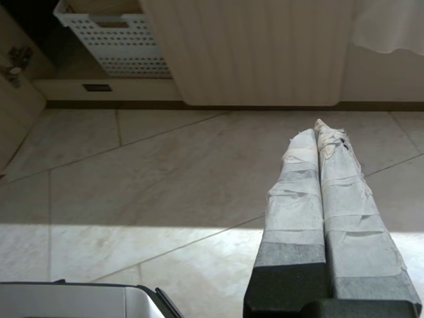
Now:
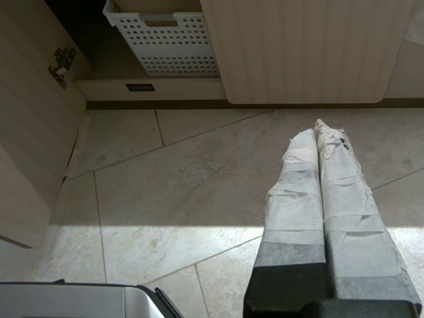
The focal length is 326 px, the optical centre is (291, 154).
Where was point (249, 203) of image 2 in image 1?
[198, 204]
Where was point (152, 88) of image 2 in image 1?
[109, 88]
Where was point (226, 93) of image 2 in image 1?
[182, 94]
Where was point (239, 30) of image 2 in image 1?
[184, 32]
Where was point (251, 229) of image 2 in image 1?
[197, 231]
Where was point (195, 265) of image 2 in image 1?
[138, 264]
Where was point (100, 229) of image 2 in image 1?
[50, 228]
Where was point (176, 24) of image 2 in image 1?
[127, 25]
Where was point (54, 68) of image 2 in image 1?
[7, 67]
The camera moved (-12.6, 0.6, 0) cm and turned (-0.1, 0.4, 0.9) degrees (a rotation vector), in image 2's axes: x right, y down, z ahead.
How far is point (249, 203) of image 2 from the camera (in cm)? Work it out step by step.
Match in image 1: (198, 204)
Lens distortion: small
With the camera's turn undone = (198, 204) rotated by (0.1, -0.4, -0.9) degrees = (196, 205)
Parallax in x = 196 - 249 = -53 px
Pixels from centre = 196 - 291 = -95 px
Depth = (focal length * move right - pixels from centre * move ahead) / parallax = (326 * (-12.6) - (-95) * 0) / (-53) = (-4107.6 - 0) / (-53) = -4107.6 / (-53) = 77.5 cm
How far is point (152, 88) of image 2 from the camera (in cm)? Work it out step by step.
Match in image 1: (109, 88)
Lens distortion: small
With the camera's turn undone = (109, 88) rotated by (0.1, -0.4, -0.9) degrees = (105, 90)
Parallax in x = 105 - 152 = -47 px
Pixels from centre = 105 - 291 = -186 px
Depth = (focal length * move right - pixels from centre * move ahead) / parallax = (326 * (-12.6) - (-186) * 0) / (-47) = (-4107.6 - 0) / (-47) = -4107.6 / (-47) = 87.4 cm
